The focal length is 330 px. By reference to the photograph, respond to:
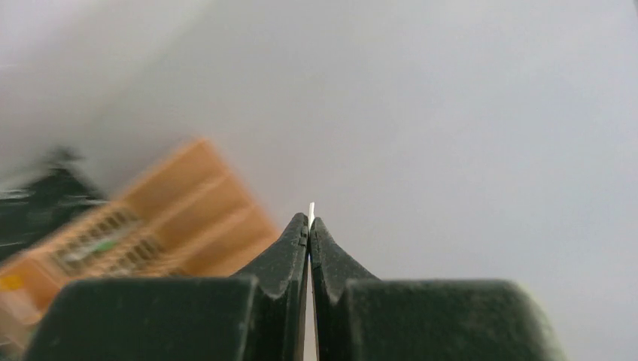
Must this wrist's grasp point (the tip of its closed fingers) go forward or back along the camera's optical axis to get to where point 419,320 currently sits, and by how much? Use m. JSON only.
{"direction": "back", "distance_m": 0.119}

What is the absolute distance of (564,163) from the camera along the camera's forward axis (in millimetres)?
565

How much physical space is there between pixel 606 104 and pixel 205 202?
72.9 centimetres

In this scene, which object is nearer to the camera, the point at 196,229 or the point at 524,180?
the point at 524,180

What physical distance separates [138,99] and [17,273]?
34.5 cm

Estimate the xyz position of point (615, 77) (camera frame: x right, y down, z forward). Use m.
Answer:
(0.477, -0.168, 0.508)

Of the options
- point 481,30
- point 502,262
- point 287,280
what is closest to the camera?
point 287,280

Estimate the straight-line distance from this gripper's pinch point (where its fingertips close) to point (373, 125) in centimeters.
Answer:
47.3

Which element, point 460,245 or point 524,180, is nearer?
point 524,180

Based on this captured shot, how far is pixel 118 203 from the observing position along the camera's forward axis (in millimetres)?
620

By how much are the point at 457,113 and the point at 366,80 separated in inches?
6.64

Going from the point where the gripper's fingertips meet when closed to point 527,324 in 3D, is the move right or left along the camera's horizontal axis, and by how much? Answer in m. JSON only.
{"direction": "right", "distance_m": 0.023}

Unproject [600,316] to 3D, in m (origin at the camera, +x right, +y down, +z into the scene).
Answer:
(0.605, 0.279, 0.676)

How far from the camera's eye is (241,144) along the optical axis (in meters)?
0.637

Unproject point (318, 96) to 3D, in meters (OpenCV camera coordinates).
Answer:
(0.010, -0.156, 0.583)

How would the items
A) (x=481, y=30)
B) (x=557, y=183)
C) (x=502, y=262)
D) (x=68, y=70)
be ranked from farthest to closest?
1. (x=502, y=262)
2. (x=557, y=183)
3. (x=481, y=30)
4. (x=68, y=70)

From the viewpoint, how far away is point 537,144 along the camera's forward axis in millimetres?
560

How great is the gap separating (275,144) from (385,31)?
0.904 ft

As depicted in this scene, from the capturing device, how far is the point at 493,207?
616mm

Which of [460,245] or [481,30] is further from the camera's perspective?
[460,245]

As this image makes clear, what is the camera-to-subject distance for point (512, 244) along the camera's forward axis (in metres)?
0.639

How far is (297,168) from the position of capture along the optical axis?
0.643 m

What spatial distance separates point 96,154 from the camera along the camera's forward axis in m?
0.685

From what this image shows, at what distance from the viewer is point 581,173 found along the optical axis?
565 mm

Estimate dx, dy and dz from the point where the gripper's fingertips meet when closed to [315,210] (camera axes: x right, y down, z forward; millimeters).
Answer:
(7, 37, 525)

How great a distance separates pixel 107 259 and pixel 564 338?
3.134 ft

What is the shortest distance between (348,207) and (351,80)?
0.247 metres
